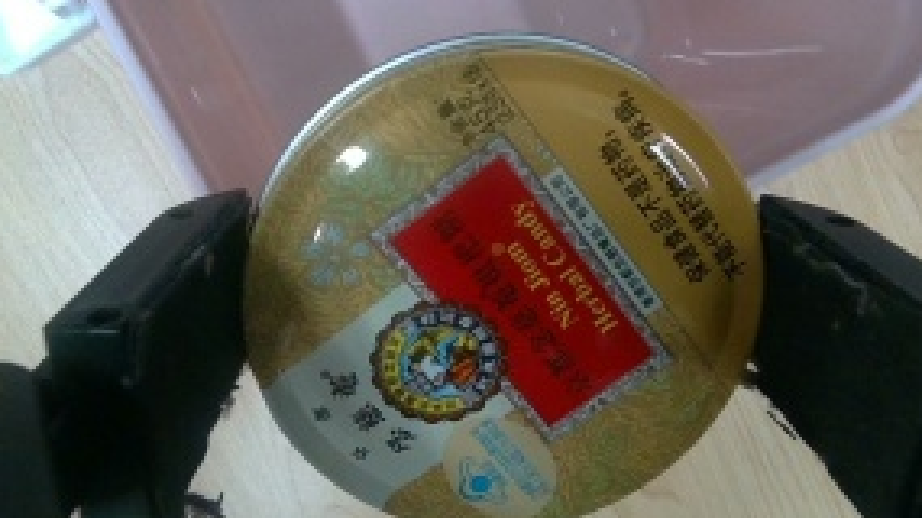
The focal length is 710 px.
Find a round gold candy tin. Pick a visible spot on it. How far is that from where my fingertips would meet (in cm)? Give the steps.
Where the fingertips would meet: at (481, 247), depth ≈ 11.2 cm
Round gold candy tin: at (506, 276), depth ≈ 8.6 cm
Forward = object depth − fingertip depth = 8.6 − 11.2 = -2.6 cm
Right of the fingertips ≈ 0.1 cm
Down from the fingertips ≈ 0.2 cm
Straight-line distance = √(forward² + right² + down²) = √((-2.6)² + 0.1² + 0.2²) = 2.6 cm
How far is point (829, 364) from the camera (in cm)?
8.0
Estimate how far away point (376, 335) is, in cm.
8.8
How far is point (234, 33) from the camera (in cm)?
24.2
